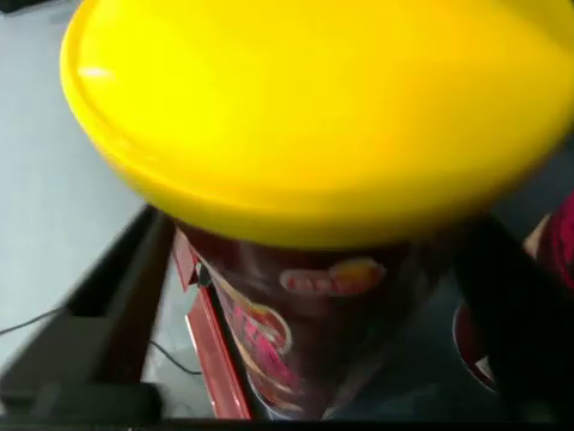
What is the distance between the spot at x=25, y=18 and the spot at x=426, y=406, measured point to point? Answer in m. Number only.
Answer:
2.54
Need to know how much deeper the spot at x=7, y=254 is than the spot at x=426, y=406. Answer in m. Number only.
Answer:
1.03
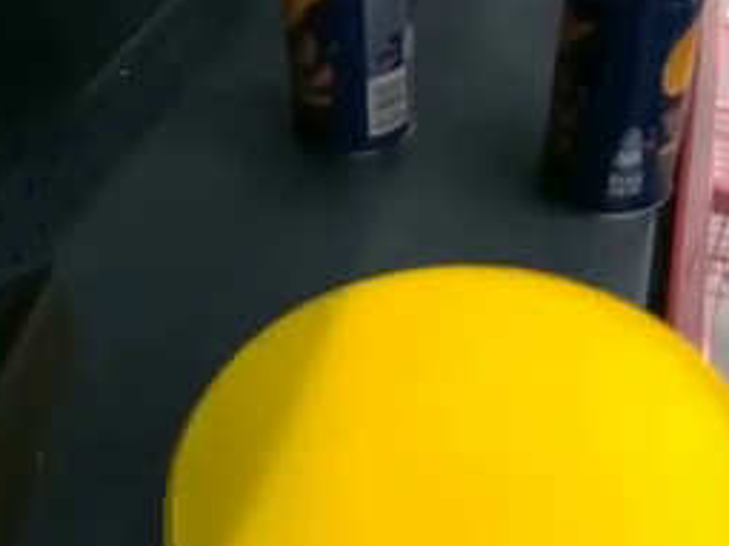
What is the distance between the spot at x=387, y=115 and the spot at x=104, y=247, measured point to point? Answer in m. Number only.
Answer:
0.16
